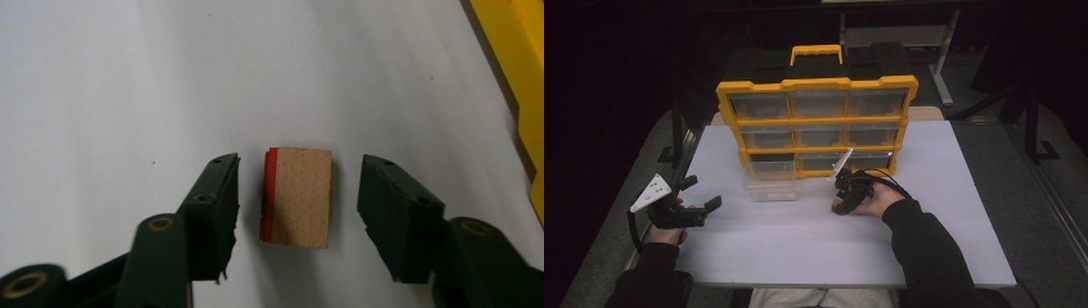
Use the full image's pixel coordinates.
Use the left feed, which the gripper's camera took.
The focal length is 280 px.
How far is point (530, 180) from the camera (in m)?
0.112
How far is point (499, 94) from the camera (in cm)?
11.8
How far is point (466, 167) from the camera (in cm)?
11.5
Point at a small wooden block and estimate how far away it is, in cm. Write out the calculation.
Location: (298, 195)
Endpoints: (293, 245), (300, 148)
Span in the image = sqrt((300 - 293)^2 + (245 - 148)^2) = 97 px
Actual span ≈ 3.5 cm
Distance = focal length * actual span / span in the image = 280 * 3.5 / 97 = 10.1 cm
